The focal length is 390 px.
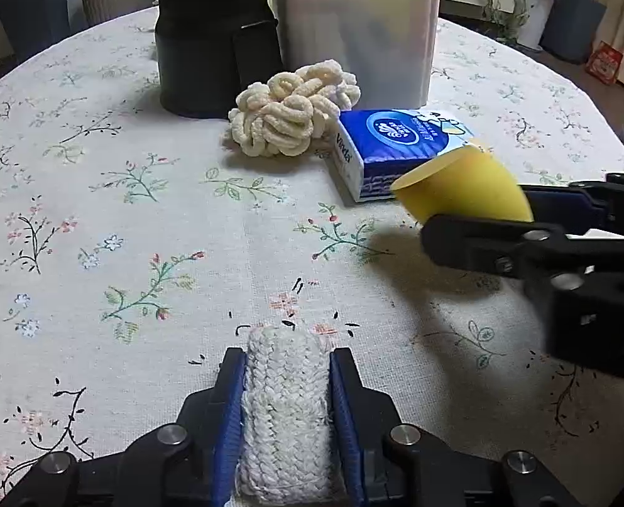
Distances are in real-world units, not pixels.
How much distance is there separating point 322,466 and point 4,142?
303 millimetres

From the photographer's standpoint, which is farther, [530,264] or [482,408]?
[482,408]

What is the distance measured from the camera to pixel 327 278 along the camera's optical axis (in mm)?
155

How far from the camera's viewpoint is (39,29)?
1.302 m

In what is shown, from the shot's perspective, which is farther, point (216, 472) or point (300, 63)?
point (300, 63)

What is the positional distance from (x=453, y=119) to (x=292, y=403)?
0.178m

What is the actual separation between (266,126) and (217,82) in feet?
0.215

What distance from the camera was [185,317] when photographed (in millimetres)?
138

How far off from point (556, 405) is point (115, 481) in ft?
0.479

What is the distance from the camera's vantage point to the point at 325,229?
0.570 feet

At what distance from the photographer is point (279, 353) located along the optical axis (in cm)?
10.8

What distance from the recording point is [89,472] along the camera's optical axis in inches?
2.36

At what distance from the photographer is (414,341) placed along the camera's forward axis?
0.452ft

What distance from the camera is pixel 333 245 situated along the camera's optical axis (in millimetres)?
167

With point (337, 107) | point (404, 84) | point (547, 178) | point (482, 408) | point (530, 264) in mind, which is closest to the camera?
point (530, 264)

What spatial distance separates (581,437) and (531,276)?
0.259 ft

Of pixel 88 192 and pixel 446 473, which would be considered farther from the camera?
pixel 88 192

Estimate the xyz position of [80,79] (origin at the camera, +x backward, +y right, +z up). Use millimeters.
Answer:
(-284, -209, 162)

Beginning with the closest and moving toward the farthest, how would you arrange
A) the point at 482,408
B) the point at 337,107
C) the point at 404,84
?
the point at 482,408
the point at 337,107
the point at 404,84

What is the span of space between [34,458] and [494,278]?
197mm

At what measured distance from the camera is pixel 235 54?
8.13 inches

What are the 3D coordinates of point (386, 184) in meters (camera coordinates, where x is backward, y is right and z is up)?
(-0.180, 0.035, 0.033)

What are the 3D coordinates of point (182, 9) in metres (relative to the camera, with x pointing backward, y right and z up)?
(-0.188, -0.074, 0.146)
